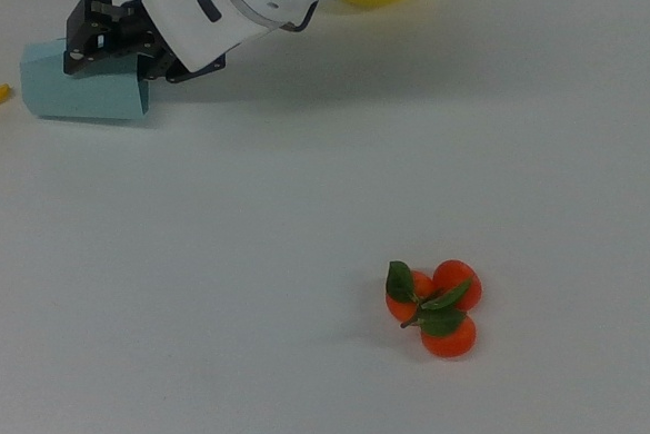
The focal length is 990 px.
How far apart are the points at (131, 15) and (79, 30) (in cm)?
4.3
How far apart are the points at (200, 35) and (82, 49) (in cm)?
17.3
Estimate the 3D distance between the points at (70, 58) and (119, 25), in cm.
7.7
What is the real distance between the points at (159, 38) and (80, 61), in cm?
10.5
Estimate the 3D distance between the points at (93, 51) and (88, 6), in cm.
5.3
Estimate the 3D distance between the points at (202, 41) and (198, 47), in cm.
0.5
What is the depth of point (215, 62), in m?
0.84
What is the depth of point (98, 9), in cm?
76.6
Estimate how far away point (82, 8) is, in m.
0.78
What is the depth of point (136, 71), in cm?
87.4
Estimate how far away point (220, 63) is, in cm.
83.9
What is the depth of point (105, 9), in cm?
77.0
